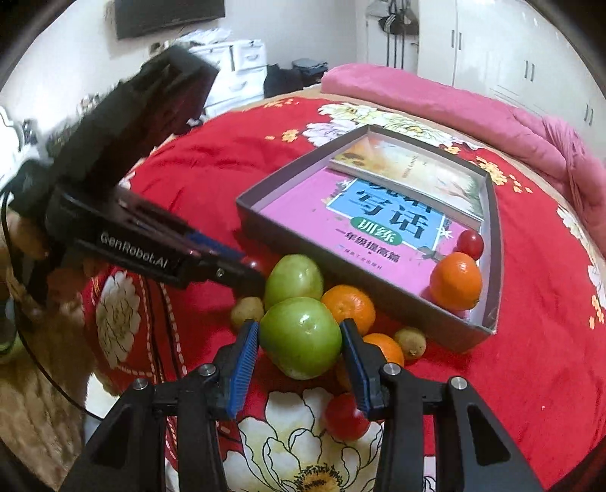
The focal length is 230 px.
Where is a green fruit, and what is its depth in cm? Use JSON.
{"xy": [299, 335], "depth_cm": 9.4}
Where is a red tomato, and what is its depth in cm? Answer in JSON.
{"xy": [345, 422], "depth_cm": 10.2}
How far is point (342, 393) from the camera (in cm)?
12.6
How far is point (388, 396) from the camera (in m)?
0.066
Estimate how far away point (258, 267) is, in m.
0.179
